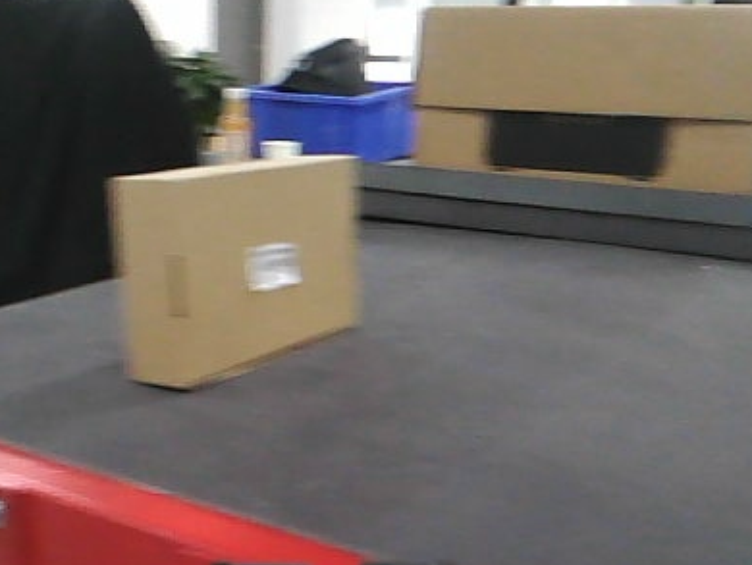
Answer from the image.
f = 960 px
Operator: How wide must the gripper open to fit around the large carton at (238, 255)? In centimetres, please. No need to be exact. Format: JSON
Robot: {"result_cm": 16}
